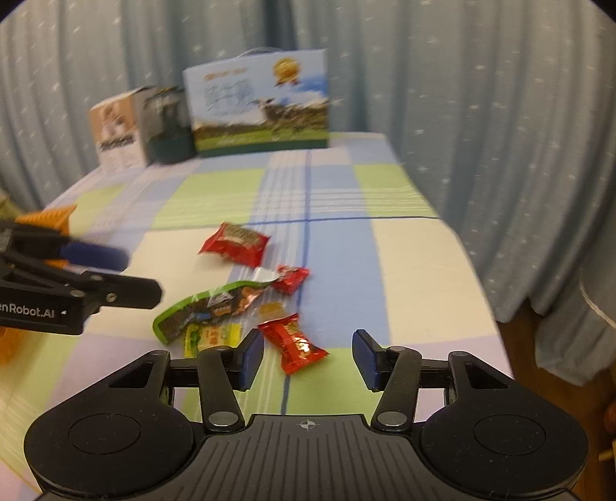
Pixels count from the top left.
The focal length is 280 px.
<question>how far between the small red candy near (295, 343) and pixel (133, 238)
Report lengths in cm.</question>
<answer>It's about 29 centimetres.</answer>
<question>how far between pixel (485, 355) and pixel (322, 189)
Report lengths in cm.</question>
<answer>It's about 30 centimetres.</answer>
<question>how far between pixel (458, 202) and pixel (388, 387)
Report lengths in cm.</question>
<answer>It's about 97 centimetres.</answer>
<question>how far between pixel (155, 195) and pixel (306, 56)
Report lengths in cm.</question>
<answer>It's about 37 centimetres.</answer>
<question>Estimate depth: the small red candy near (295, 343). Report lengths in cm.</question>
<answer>The depth is 20 centimetres.</answer>
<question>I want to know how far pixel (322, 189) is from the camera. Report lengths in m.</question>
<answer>Its depth is about 0.40 metres.</answer>
